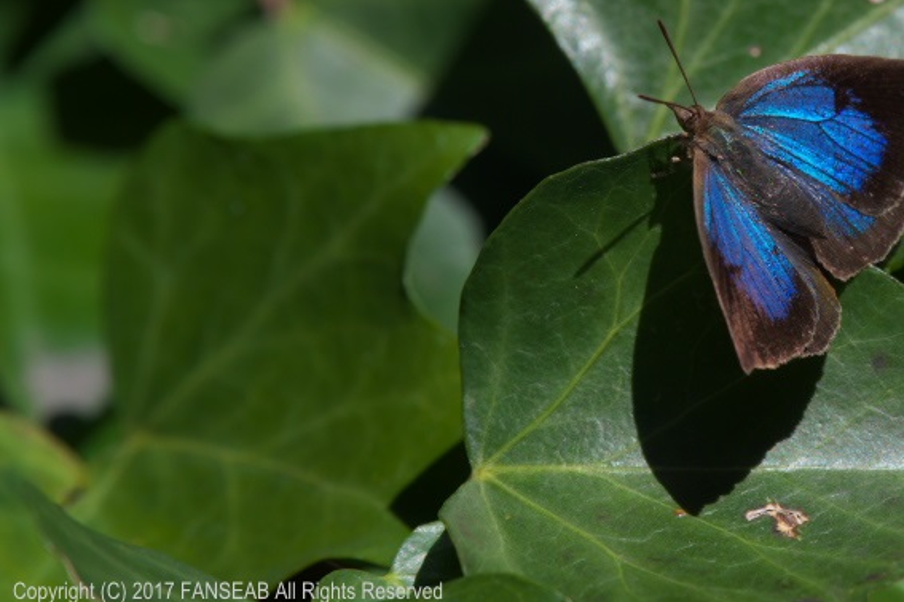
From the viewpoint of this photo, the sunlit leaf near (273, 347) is 19.0 centimetres away.
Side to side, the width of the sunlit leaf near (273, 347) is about 4.3 centimetres.
